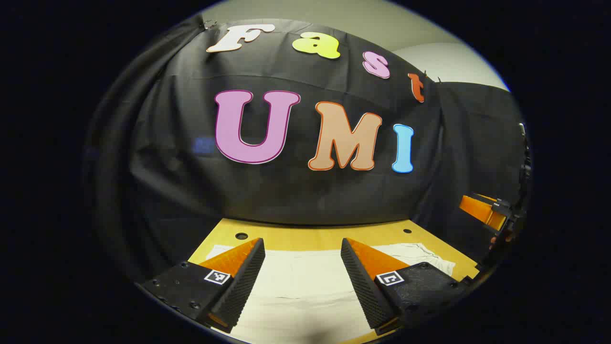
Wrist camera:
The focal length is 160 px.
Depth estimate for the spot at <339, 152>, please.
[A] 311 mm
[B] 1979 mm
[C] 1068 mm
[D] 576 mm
[D] 576 mm
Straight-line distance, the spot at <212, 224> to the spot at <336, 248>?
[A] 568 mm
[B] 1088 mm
[A] 568 mm
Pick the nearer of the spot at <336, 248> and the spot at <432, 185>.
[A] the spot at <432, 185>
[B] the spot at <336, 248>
[B] the spot at <336, 248>
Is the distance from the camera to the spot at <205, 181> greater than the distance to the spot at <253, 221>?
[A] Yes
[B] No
[B] No
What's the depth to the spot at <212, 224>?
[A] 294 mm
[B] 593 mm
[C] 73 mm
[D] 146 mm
[B] 593 mm
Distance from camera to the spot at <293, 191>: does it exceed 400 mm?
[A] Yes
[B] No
[A] Yes
